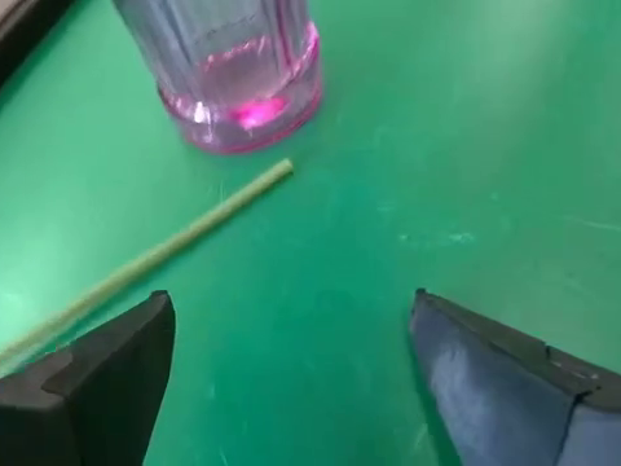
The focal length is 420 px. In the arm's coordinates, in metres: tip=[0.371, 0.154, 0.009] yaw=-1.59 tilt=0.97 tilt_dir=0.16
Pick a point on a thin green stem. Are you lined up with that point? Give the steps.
Thin green stem: pixel (130, 271)
Going straight down, the gripper lands at: (302, 327)
Offset right in the image ≈ -0.058 m
Offset up in the image ≈ 0.026 m
Image right, in the arm's axes = (cos(yaw), sin(yaw)) = (cos(-1.59), sin(-1.59)) = (-0.019, -1.000)
Image up, in the arm's axes = (-sin(yaw), cos(yaw)) = (1.000, -0.019)
Move = offset right × image right + offset up × image up = -0.058 × (-0.019, -1.000) + 0.026 × (1.000, -0.019) = (0.027, 0.058) m
Target = tip + move = (0.371, 0.154) + (0.027, 0.058) = (0.398, 0.212) m
Distance to move = √(0.027² + 0.058²) = 0.064 m
Lined up (within 0.02 m)? 0.064 ≥ 0.02, so no
